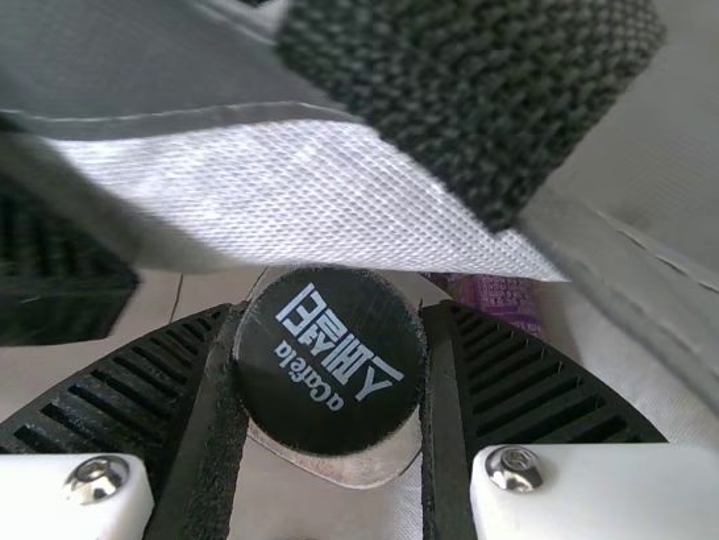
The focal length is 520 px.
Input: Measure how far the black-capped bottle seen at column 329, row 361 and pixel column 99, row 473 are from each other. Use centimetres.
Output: 4.3
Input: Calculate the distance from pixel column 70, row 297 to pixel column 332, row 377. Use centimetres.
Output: 4.5
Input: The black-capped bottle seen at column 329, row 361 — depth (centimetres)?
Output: 9.6
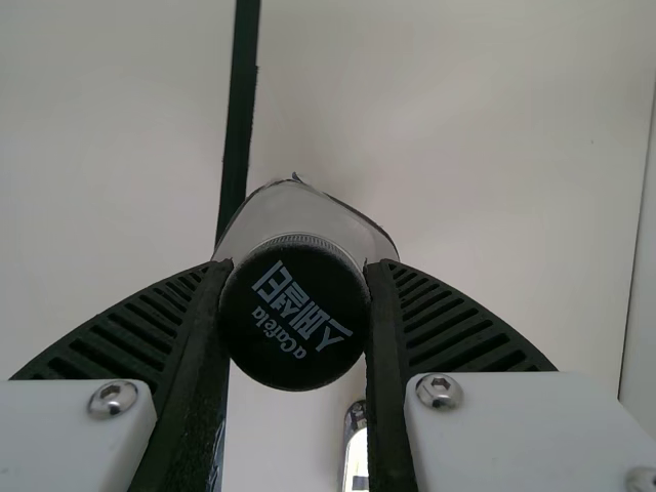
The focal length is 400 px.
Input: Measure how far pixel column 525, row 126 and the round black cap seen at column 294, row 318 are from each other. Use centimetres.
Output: 27.8
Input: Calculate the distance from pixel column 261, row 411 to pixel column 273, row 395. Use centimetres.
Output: 1.5
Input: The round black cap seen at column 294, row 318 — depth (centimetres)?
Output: 9.7
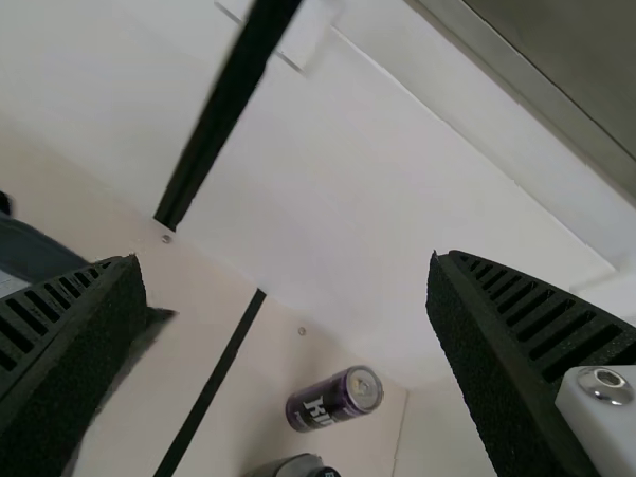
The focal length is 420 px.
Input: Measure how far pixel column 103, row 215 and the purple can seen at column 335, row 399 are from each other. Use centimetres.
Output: 40.9
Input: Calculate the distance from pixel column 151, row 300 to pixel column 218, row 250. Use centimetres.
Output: 12.2
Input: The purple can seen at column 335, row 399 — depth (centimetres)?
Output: 49.7
